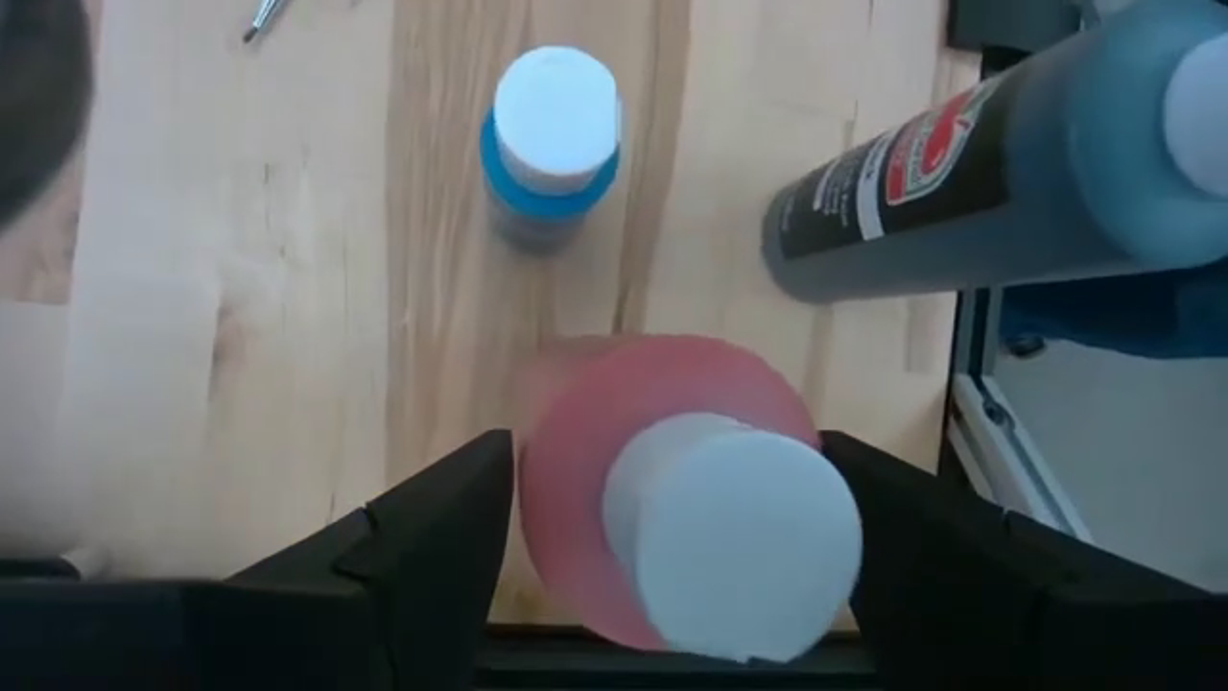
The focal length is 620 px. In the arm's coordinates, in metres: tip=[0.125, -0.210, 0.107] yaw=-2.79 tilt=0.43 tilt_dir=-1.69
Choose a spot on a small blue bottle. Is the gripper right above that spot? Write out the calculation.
Small blue bottle: at (553, 142)
Spot straight below the gripper: (675, 460)
Offset right in the image ≈ -0.020 m
Offset up in the image ≈ 0.062 m
Image right, in the arm's axes = (cos(yaw), sin(yaw)) = (cos(-2.79), sin(-2.79)) = (-0.939, -0.344)
Image up, in the arm's axes = (-sin(yaw), cos(yaw)) = (0.344, -0.939)
Move = offset right · image right + offset up · image up = -0.020 · (-0.939, -0.344) + 0.062 · (0.344, -0.939) = (0.040, -0.051) m
New position = tip + move = (0.125, -0.210) + (0.040, -0.051) = (0.165, -0.261) m
Length of the move = √(0.040² + (-0.051)²) = 0.065 m
Lined up (within 0.02 m)? 0.065 ≥ 0.02, so no
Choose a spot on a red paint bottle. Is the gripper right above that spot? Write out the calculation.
Red paint bottle: at (574, 461)
Spot straight below the gripper: (675, 460)
Offset right in the image ≈ -0.020 m
Offset up in the image ≈ 0.003 m
Image right, in the arm's axes = (cos(yaw), sin(yaw)) = (cos(-2.79), sin(-2.79)) = (-0.939, -0.344)
Image up, in the arm's axes = (-sin(yaw), cos(yaw)) = (0.344, -0.939)
Move = offset right · image right + offset up · image up = -0.020 · (-0.939, -0.344) + 0.003 · (0.344, -0.939) = (0.020, 0.004) m
New position = tip + move = (0.125, -0.210) + (0.020, 0.004) = (0.145, -0.206) m
Length of the move = √(0.020² + 0.004²) = 0.02040 m
Lined up (within 0.02 m)? 0.02040 ≥ 0.02, so no
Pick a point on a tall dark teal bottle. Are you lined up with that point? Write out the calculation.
Tall dark teal bottle: at (979, 173)
Spot straight below the gripper: (675, 460)
Offset right in the image ≈ 0.068 m
Offset up in the image ≈ 0.057 m
Image right, in the arm's axes = (cos(yaw), sin(yaw)) = (cos(-2.79), sin(-2.79)) = (-0.939, -0.344)
Image up, in the arm's axes = (-sin(yaw), cos(yaw)) = (0.344, -0.939)
Move = offset right · image right + offset up · image up = 0.068 · (-0.939, -0.344) + 0.057 · (0.344, -0.939) = (-0.044, -0.077) m
New position = tip + move = (0.125, -0.210) + (-0.044, -0.077) = (0.081, -0.287) m
Length of the move = √((-0.044)² + (-0.077)²) = 0.089 m
Lined up (within 0.02 m)? 0.089 ≥ 0.02, so no
